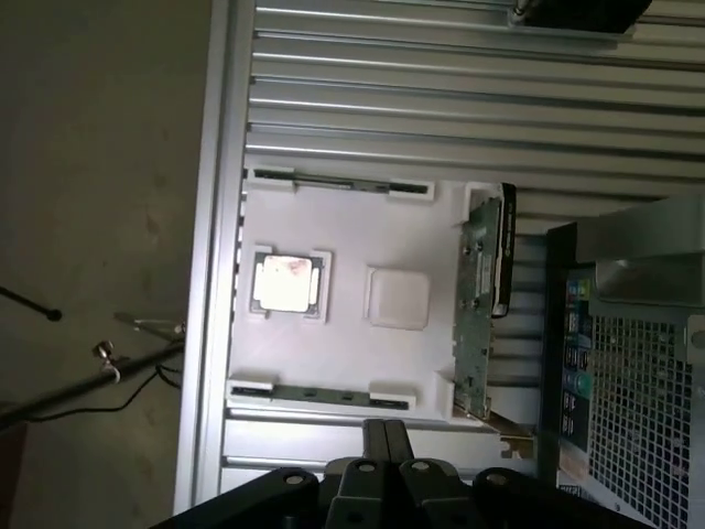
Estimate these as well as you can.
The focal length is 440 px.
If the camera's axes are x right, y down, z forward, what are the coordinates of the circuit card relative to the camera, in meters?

(0.088, 0.019, 0.294)

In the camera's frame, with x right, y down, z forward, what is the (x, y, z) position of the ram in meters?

(-0.025, 0.098, 0.337)

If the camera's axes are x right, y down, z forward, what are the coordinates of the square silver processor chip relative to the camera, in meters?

(-0.049, 0.012, 0.338)

